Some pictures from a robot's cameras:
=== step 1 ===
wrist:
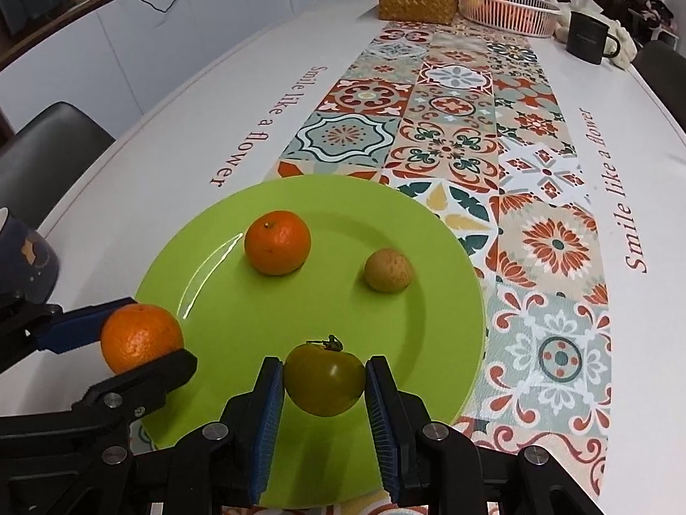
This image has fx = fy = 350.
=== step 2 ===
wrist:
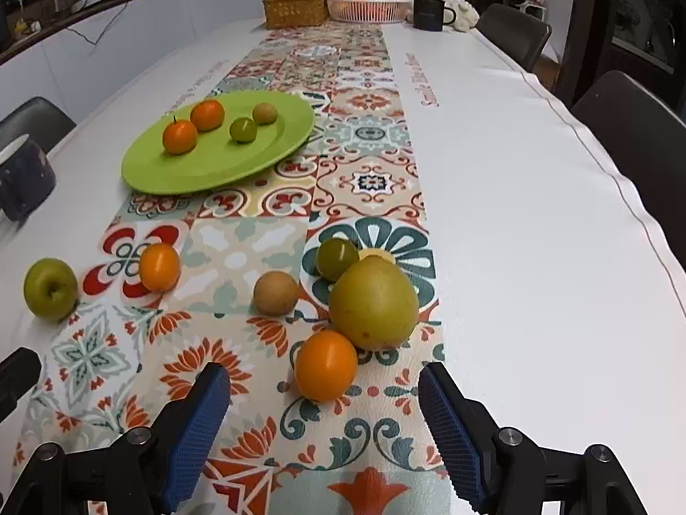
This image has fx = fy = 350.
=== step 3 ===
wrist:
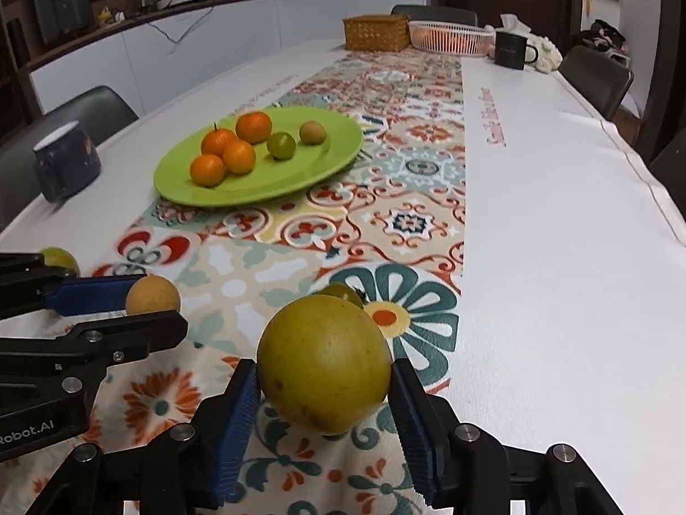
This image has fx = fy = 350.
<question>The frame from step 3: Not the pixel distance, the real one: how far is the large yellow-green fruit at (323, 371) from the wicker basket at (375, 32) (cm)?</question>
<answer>Best guess: 95.1 centimetres.</answer>
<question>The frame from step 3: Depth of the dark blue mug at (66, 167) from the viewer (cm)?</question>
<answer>It's about 34.0 centimetres away.</answer>
